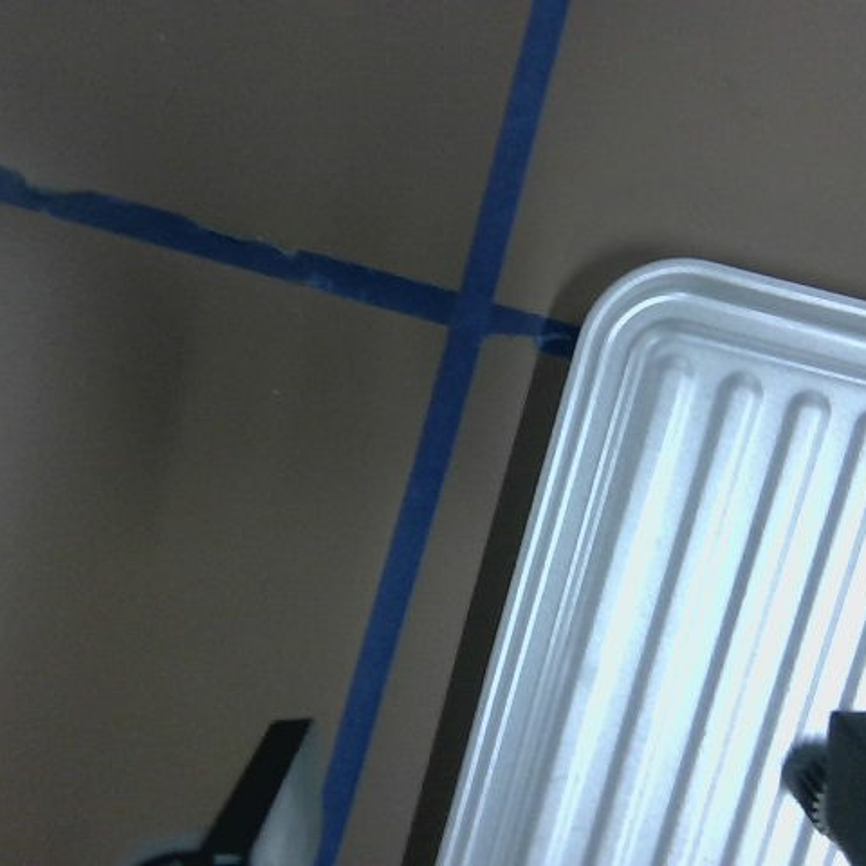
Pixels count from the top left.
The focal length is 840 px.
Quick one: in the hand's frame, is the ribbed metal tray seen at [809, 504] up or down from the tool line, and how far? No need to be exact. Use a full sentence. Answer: To bring the jaws onto the ribbed metal tray vertically in the wrist view, the gripper should travel 0.03 meters up.
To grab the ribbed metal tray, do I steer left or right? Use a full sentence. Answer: To grasp the ribbed metal tray, the jaws have to slide right.
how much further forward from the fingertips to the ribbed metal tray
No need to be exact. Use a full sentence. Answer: The gripper's remaining advance to be level with the ribbed metal tray is 0.09 meters.
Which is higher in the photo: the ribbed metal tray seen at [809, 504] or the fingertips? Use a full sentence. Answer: The ribbed metal tray seen at [809, 504] is higher in the photo.
